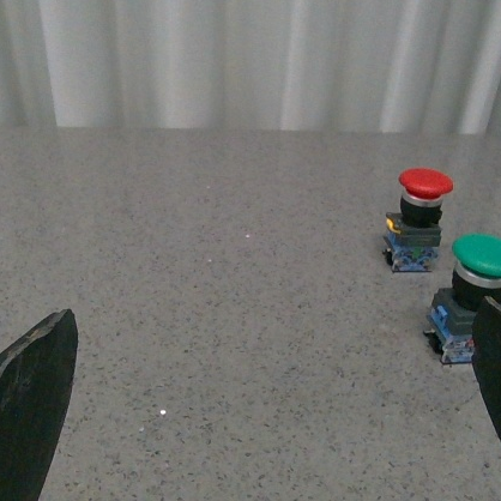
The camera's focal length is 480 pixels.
| the green button @ [484, 254] lateral side | Right |
| the red button @ [427, 183] left/right of gripper | Right |
